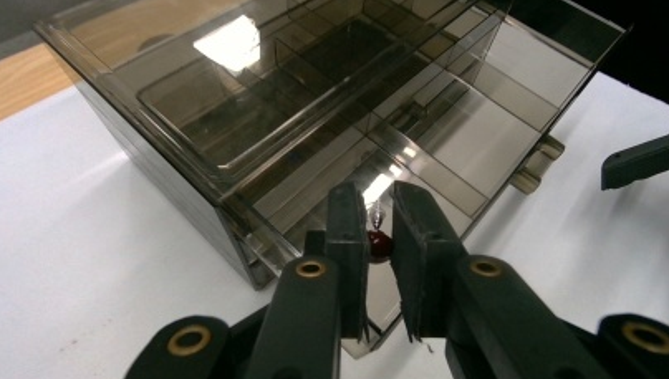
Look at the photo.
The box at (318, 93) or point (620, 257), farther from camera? point (620, 257)
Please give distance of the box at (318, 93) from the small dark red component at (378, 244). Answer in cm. 7.8 centimetres
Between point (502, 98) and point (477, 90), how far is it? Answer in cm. 2.2 centimetres
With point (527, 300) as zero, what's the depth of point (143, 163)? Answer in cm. 13.3 centimetres
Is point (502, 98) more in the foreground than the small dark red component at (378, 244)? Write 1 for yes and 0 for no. 0
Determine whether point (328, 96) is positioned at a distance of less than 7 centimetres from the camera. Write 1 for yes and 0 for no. 0
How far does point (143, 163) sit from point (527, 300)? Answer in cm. 19.5 centimetres
